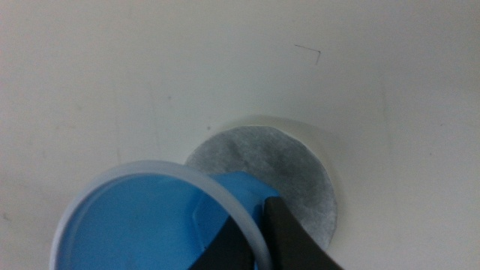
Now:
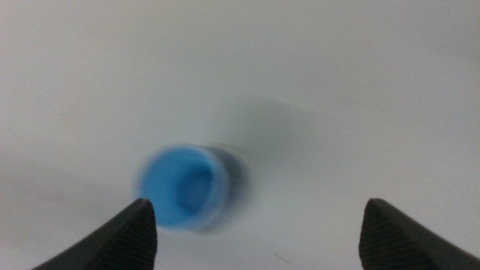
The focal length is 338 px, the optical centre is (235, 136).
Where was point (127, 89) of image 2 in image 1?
[91, 17]
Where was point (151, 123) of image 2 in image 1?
[141, 80]
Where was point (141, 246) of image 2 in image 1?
on the gripper
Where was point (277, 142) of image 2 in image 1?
[391, 109]
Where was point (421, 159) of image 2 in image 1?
out of view
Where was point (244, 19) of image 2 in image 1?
out of view
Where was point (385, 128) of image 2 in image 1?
out of view
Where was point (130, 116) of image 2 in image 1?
[100, 69]
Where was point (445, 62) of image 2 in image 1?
out of view
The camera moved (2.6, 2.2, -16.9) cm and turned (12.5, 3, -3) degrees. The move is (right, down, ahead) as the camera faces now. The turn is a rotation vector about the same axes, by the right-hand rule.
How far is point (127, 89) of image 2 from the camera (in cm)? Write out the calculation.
In image 1: (91, 17)
Lens distortion: small
With the camera's turn undone = (91, 17) rotated by (-12.5, -3, 3) degrees = (82, 86)
Parallax in x = 82 - 127 = -45 px
Pixels from centre = 82 - 235 = -153 px
Depth = (focal length * move right - pixels from centre * move ahead) / parallax = (338 * 2.6 - (-153) * (-16.9)) / (-45) = (878.8 - 2585.7) / (-45) = -1706.9 / (-45) = 37.9 cm
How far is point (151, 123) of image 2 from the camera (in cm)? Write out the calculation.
In image 1: (141, 80)
Lens distortion: small
With the camera's turn undone = (141, 80) rotated by (-12.5, -3, 3) degrees = (124, 149)
Parallax in x = 124 - 151 = -27 px
Pixels from centre = 124 - 235 = -111 px
Depth = (focal length * move right - pixels from centre * move ahead) / parallax = (338 * 2.6 - (-111) * (-16.9)) / (-27) = (878.8 - 1875.9) / (-27) = -997.1 / (-27) = 36.9 cm
